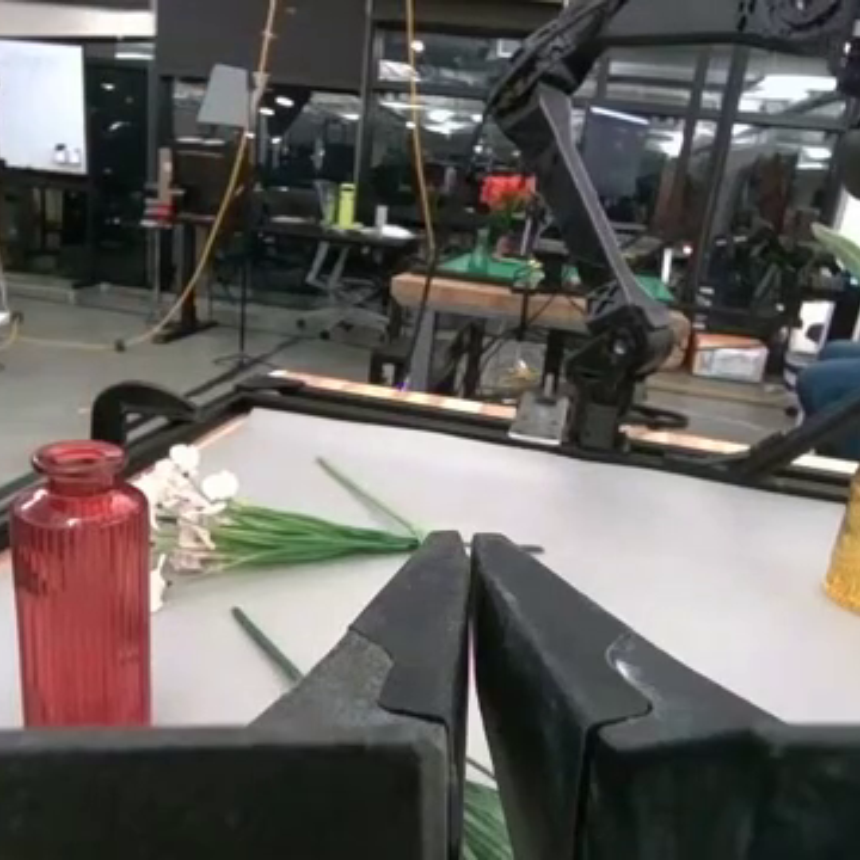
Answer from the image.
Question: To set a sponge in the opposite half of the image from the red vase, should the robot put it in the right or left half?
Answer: Right

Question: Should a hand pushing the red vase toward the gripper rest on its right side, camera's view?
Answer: No

